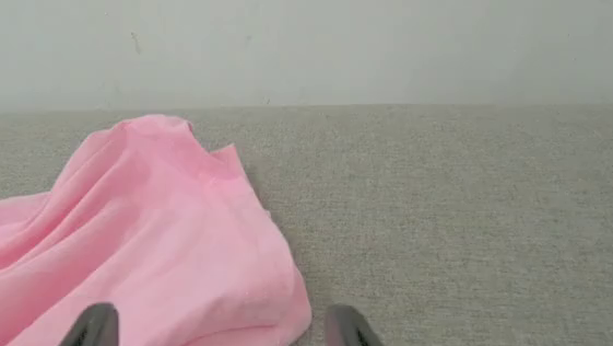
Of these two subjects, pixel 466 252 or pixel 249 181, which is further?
pixel 249 181

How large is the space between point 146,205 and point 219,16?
28.8 centimetres

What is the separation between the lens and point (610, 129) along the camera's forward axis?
0.356 metres

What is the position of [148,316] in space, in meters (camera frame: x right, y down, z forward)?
(-0.055, 0.050, 0.180)

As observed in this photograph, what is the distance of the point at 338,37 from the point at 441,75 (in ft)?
0.324

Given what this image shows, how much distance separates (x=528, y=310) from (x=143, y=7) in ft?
1.341

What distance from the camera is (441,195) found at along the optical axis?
0.287 metres

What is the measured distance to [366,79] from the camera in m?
0.525

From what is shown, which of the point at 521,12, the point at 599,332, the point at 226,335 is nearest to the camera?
the point at 226,335

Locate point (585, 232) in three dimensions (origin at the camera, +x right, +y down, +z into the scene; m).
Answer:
(0.125, 0.028, 0.264)

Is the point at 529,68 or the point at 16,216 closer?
the point at 16,216

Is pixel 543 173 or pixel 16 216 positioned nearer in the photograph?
pixel 16 216

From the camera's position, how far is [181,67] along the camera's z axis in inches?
20.69

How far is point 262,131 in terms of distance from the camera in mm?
345

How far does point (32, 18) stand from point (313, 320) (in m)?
0.441

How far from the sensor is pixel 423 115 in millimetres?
365

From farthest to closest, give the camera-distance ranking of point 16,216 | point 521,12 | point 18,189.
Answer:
point 521,12 > point 18,189 > point 16,216

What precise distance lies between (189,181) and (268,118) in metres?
0.108

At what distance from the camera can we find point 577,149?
0.330 metres

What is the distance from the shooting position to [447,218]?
27.0 cm

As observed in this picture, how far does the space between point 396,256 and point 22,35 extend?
17.58 inches

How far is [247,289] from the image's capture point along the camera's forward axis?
0.618 ft

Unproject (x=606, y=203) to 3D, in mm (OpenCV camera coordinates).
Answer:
(144, 16, 285)
